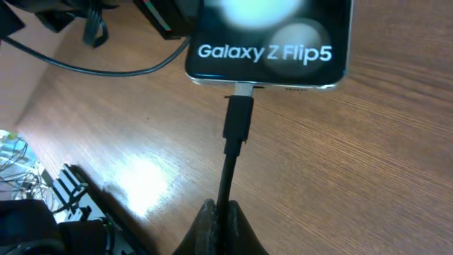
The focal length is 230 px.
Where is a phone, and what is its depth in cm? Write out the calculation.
Location: (270, 43)
Endpoints: (190, 45), (348, 45)
Apparent size = 348 - 190 = 158 px
Actual size ≈ 7.0 cm
Depth = focal length * actual size / apparent size = 230 * 7.0 / 158 = 10.2 cm
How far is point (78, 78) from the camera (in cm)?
57.2
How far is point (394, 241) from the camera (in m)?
0.21
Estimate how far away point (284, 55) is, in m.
0.10
